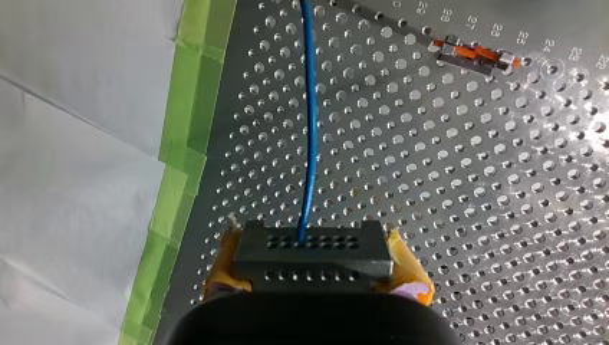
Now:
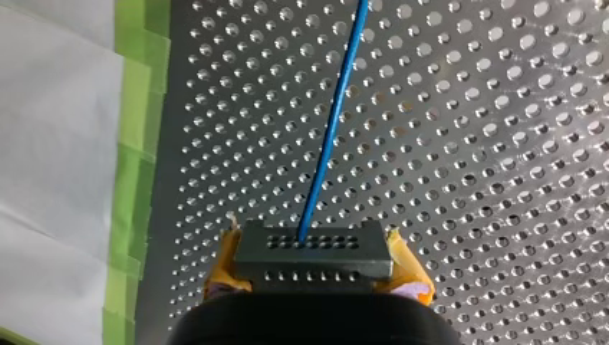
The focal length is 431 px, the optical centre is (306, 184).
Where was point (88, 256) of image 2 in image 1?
[104, 322]
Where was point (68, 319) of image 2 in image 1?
out of view
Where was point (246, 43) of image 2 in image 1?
[267, 166]
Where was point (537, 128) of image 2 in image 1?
[488, 250]
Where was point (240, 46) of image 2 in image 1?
[263, 167]
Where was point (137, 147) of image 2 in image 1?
[166, 235]
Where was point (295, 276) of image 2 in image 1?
moved
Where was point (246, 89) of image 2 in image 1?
[264, 199]
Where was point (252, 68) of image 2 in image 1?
[270, 184]
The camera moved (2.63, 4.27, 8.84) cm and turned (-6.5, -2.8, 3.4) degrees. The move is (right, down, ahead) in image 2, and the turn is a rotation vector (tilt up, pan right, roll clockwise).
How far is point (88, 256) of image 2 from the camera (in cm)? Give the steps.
Same point in image 1: (104, 322)
Lens distortion: small
Corrected for the turn = (104, 322) rotated by (6.5, 2.8, -3.4) degrees = (141, 278)
Parallax in x = 141 - 88 = 53 px
Pixels from centre = 141 - 306 = -165 px
Depth = (focal length · move right - pixels from centre · move ahead) / parallax = (431 · 2.63 - (-165) · 8.84) / 53 = (1133.53 - (-1458.6)) / 53 = 2592.13 / 53 = 48.9 cm
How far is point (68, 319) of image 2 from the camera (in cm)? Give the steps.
Same point in image 1: out of view, so can't triangulate
Depth ≈ 54.1 cm
